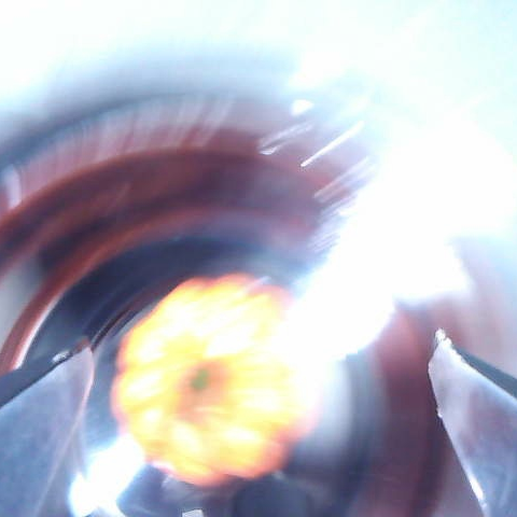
1. Does reaching the orange pumpkin at pixel (199, 393) mean moving the hand left or right? Answer in a sentence.
The side of the gripper that the orange pumpkin at pixel (199, 393) is on is the left.
2. How far does the TCP still need to travel forward to reach the level of the orange pumpkin at pixel (199, 393)? Answer in a sentence.
Only counting the approach direction, the orange pumpkin at pixel (199, 393) is forward of the fingertip plane by 1.3 inches.
3. In the gripper's frame of reference, is the orange pumpkin at pixel (199, 393) up or down from the jaws' axis, and how much? Answer in a sentence.
For the arm to point straight at the orange pumpkin at pixel (199, 393), its up/down shift in the gripper's own frame is 1.5 inches down.
